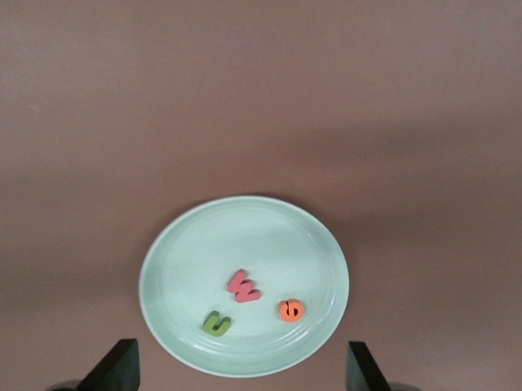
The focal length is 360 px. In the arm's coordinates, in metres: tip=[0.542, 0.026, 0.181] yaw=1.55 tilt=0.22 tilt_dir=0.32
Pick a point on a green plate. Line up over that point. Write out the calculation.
Green plate: at (263, 237)
Where the gripper would land: (241, 223)
Offset right in the picture: about 0.021 m
Offset up in the picture: about -0.015 m
Picture right, in the arm's axes = (cos(yaw), sin(yaw)) = (cos(1.55), sin(1.55)) = (0.021, 1.000)
Picture up, in the arm's axes = (-sin(yaw), cos(yaw)) = (-1.000, 0.021)
Move = offset right * picture right + offset up * picture up = 0.021 * (0.021, 1.000) + (-0.015) * (-1.000, 0.021) = (0.015, 0.021) m
Goal = tip + move = (0.542, 0.026) + (0.015, 0.021) = (0.557, 0.047) m
Distance to move = sqrt(0.015^2 + 0.021^2) = 0.026 m
Lined up before moving (within 0.02 m)? 0.026 >= 0.02, so no
